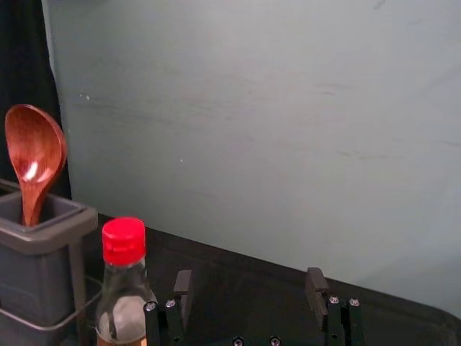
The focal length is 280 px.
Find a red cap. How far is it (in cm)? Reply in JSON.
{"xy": [124, 233], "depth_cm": 19.5}
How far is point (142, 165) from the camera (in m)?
0.86
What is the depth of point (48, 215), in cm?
25.6
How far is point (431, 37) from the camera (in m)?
0.55
